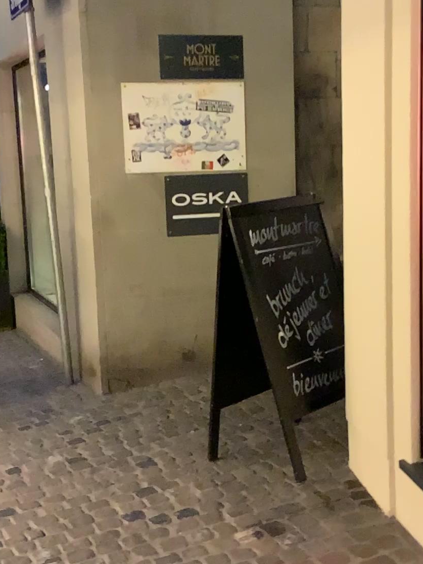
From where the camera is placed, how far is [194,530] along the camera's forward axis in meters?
3.19

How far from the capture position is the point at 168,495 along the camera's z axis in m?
3.54

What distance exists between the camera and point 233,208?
374 centimetres

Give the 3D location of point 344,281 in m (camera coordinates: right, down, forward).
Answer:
(0.53, 0.00, 3.22)

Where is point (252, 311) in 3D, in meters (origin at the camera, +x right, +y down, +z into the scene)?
(0.18, 0.13, 3.57)

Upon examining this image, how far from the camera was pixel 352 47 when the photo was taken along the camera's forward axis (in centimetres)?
291

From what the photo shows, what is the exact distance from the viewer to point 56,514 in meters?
3.45

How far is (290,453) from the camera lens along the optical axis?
3.54 m

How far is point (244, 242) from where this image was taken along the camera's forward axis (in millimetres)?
3638

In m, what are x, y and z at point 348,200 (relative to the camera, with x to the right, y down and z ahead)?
(0.53, -0.31, 3.09)

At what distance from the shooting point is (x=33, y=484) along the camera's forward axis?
12.5ft

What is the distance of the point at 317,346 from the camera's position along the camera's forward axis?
3.80 m
